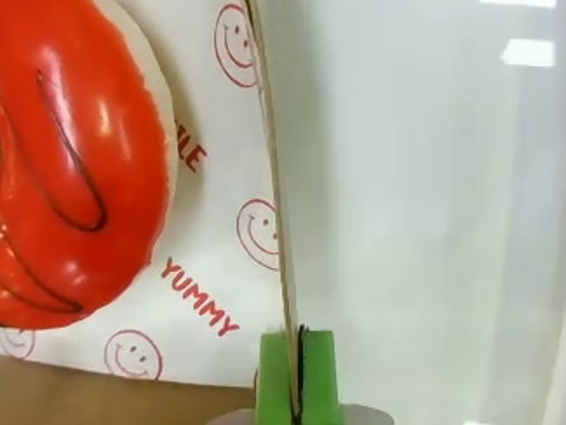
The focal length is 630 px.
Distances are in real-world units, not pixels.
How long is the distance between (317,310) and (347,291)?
1.2 cm

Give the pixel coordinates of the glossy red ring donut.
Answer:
(18, 138)

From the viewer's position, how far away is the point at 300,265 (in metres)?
0.185

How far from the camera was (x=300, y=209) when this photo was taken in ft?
0.592

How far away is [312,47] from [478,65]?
44mm

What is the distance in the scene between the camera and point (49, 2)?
0.134 metres

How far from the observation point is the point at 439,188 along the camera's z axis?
0.168 metres

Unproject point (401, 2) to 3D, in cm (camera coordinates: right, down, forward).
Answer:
(3.1, -5.5, 15.6)

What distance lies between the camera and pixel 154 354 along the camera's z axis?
197mm

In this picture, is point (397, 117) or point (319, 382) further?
point (397, 117)

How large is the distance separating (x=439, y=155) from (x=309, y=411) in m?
0.080

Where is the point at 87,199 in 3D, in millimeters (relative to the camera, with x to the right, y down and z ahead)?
(-45, -3, 142)

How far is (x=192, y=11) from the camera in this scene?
0.157 meters

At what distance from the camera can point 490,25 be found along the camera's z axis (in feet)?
0.496

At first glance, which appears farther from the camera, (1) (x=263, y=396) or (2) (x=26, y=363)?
(2) (x=26, y=363)

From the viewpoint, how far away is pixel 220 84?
16.2 cm

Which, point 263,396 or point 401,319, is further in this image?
point 401,319

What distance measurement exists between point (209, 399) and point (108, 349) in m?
0.039
